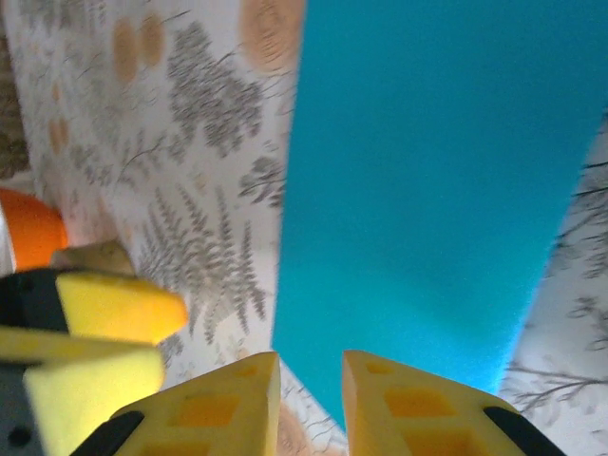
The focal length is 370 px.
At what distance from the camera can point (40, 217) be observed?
0.41 meters

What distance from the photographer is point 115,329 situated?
181mm

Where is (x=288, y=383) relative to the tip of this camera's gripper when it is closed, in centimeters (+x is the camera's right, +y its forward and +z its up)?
(-1.0, 8.6, -4.0)

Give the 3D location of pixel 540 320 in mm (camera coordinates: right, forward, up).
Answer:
(62, 98, -25)

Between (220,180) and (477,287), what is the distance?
0.433 ft

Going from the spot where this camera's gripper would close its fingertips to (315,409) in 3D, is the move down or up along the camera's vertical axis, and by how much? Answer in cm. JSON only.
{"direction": "down", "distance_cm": 4.8}

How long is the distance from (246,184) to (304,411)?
0.364 feet

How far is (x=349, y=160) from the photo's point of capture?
0.13m

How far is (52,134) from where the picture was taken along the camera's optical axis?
39.9 centimetres

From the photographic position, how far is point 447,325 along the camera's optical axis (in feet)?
0.37

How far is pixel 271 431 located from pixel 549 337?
0.248 ft

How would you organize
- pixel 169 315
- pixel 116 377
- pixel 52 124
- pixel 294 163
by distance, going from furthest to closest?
1. pixel 52 124
2. pixel 169 315
3. pixel 294 163
4. pixel 116 377

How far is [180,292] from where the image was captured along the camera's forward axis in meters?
0.24

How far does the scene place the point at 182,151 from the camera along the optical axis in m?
0.21

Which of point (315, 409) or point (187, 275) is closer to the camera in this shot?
point (315, 409)

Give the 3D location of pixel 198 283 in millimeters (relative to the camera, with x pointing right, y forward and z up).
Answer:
(-66, 226, -34)

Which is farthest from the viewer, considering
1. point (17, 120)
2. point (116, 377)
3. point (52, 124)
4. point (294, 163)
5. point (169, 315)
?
point (17, 120)

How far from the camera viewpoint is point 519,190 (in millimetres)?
94

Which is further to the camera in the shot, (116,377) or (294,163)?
(294,163)

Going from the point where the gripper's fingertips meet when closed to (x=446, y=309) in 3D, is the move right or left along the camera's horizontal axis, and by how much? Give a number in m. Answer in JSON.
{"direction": "right", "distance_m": 0.041}

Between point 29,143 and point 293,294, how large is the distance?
503mm

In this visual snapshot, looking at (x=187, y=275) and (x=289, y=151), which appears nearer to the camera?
(x=289, y=151)

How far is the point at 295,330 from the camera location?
16.7 cm

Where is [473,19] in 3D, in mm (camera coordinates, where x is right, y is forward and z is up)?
(43, 95, 54)

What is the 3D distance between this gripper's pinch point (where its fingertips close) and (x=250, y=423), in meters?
0.04

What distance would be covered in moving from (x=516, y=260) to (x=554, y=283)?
10 mm
